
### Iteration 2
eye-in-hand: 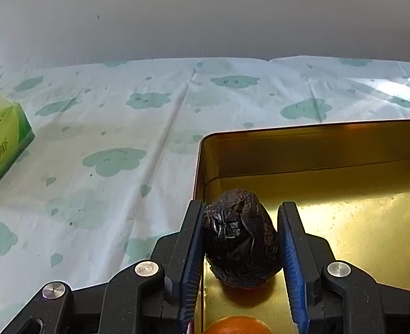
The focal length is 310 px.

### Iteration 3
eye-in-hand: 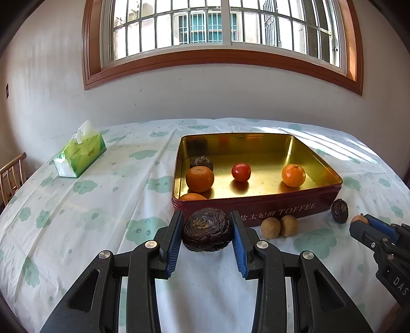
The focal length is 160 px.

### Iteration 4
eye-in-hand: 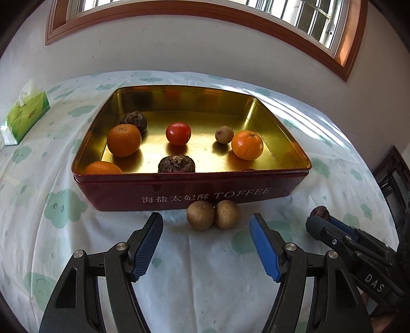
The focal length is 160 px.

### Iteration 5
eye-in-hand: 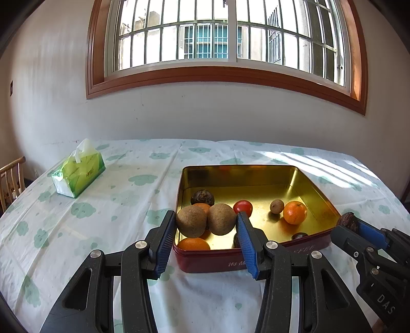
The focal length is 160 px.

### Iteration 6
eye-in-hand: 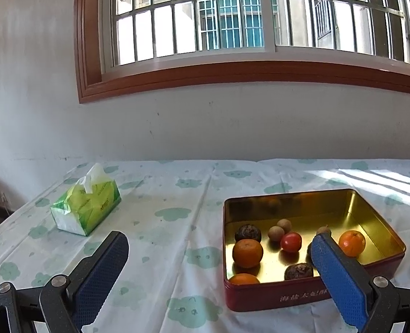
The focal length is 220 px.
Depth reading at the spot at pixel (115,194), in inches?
17.7 in
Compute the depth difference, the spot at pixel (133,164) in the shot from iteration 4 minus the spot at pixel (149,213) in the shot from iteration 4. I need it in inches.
1.2 in
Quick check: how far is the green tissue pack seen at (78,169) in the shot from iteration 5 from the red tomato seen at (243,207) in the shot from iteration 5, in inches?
14.1 in
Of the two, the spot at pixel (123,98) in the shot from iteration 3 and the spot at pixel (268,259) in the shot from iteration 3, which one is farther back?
The spot at pixel (123,98) in the shot from iteration 3
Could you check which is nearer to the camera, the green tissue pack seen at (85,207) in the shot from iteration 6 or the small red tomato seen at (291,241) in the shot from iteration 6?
The small red tomato
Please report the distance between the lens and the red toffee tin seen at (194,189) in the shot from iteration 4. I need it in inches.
4.8 in
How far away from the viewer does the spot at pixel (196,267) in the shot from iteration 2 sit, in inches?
3.7 in
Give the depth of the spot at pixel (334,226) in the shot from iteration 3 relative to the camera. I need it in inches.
6.2 in
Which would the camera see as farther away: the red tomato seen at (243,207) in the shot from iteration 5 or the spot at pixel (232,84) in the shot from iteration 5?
The spot at pixel (232,84) in the shot from iteration 5
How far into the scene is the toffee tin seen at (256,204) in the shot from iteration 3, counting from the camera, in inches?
6.2 in
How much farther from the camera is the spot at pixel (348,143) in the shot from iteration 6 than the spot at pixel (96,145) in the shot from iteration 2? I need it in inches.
12.3 in
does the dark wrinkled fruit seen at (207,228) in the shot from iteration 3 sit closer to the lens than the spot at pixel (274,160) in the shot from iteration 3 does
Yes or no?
Yes
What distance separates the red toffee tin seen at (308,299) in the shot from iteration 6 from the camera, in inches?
7.9 in
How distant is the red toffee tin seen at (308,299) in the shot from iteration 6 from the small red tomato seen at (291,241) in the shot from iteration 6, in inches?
3.6 in
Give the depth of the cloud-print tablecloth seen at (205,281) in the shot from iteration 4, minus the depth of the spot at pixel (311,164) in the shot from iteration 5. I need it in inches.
-12.1 in
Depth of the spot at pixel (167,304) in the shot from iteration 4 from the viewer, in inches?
3.4 in
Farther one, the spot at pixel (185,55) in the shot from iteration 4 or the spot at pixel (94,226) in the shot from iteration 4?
The spot at pixel (185,55) in the shot from iteration 4
